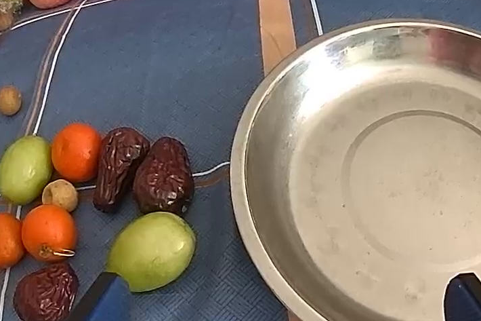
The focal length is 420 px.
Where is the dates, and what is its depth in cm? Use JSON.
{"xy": [46, 294], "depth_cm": 19.7}
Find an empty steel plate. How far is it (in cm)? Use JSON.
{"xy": [422, 195], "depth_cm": 23.9}
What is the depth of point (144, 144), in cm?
25.1
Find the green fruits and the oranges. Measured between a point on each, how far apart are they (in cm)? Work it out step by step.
Green fruits: at (152, 252), depth ≈ 20.0 cm
Oranges: at (48, 232), depth ≈ 21.5 cm
Difference across the image ≈ 7.3 cm
Depth difference = 21.5 - 20.0 = 1.5 cm
Straight-line distance = √(difference across the image² + depth difference²) = √(7.3² + 1.5²) = 7.5 cm
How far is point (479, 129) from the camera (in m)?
0.260
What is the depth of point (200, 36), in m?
0.322
